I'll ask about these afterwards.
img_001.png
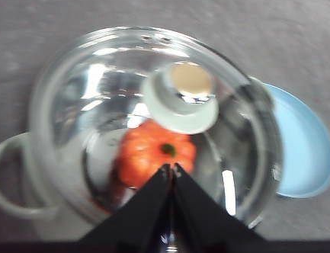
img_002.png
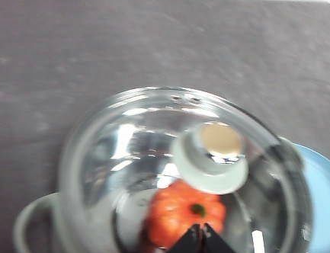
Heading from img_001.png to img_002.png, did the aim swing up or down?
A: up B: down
A

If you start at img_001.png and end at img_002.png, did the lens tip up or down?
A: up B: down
A

